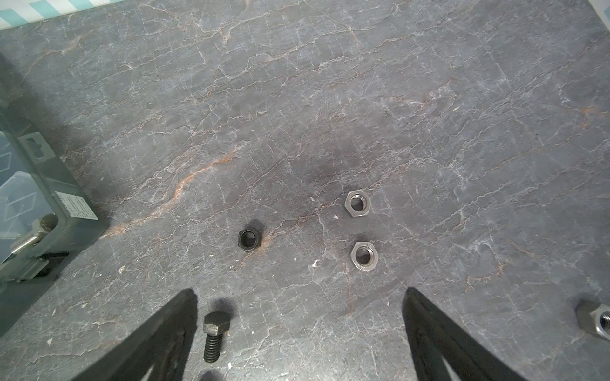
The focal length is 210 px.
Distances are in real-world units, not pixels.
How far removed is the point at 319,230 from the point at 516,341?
0.184 metres

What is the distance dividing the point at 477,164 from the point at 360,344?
0.200 m

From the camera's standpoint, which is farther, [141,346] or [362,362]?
[362,362]

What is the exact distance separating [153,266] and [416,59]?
0.367 meters

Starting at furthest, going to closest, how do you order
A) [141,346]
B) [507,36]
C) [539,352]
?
[507,36], [539,352], [141,346]

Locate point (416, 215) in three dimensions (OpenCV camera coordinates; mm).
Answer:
(116, 31, 211)

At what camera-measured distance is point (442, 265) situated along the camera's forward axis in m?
0.198

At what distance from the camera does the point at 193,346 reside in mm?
199

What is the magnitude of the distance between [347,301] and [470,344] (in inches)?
5.77

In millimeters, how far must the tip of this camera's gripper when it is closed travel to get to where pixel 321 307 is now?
120

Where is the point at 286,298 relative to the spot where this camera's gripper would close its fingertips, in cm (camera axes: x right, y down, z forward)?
(-1.2, 5.2, 10.8)

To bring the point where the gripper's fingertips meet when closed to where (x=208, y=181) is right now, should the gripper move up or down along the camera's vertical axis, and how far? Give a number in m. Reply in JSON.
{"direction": "up", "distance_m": 0.051}

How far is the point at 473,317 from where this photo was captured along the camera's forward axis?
0.609ft

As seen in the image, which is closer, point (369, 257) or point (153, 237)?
point (369, 257)

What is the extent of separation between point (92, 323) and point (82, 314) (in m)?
0.014

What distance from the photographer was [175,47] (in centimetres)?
29.5

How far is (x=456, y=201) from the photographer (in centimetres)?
21.1

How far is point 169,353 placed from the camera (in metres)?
0.076

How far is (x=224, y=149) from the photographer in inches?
9.78

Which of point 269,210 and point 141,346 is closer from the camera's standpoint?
point 141,346

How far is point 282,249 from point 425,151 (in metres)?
0.178

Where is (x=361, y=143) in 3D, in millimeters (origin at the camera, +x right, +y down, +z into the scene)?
(68, -40, 235)

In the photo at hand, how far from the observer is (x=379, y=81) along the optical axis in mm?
253

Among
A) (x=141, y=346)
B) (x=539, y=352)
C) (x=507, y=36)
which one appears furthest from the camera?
(x=507, y=36)

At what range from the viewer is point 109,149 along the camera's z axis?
10.31 inches

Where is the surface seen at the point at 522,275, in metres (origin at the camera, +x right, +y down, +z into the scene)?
(0.199, 0.078, 0.190)

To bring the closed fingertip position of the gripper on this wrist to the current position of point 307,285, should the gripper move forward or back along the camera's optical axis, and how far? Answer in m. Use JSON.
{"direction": "forward", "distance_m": 0.109}
